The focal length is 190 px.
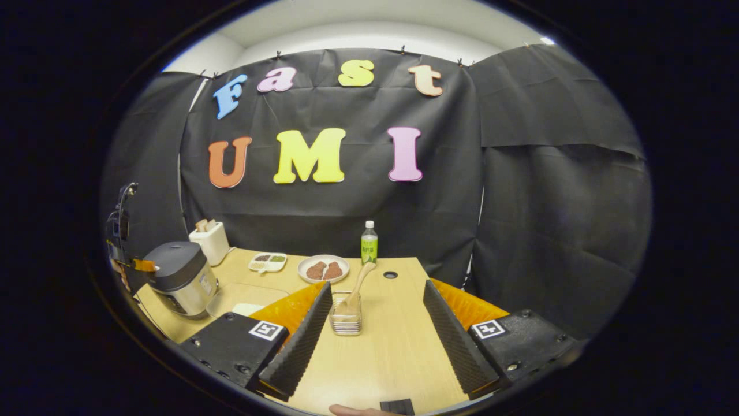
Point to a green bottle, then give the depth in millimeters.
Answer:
(368, 242), 691 millimeters

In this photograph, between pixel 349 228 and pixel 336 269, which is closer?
pixel 336 269

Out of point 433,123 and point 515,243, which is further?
point 433,123

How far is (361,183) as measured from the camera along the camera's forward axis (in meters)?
0.882

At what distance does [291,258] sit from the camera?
76.7cm

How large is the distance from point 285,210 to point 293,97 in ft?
2.385

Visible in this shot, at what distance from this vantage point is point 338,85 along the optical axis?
79.3 cm

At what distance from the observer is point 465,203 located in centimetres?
91.5

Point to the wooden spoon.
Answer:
(359, 282)

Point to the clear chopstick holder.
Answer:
(346,314)

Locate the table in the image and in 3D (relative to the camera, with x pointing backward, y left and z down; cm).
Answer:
[380, 346], at (-32.8, -2.2, 36.0)

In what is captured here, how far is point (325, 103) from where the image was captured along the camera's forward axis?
2.655 feet

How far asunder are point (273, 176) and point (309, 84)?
643mm

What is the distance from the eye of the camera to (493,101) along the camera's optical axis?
2.257ft

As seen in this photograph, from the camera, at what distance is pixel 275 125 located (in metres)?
0.805

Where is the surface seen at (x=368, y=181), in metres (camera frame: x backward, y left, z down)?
(-0.881, 0.014, -0.169)

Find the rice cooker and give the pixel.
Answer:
[180, 278]

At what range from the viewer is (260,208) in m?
0.844

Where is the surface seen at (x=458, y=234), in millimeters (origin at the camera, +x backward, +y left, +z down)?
(-948, -484, 141)

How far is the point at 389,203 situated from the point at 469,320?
84.0 centimetres

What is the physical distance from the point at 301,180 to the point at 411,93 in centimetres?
81.5
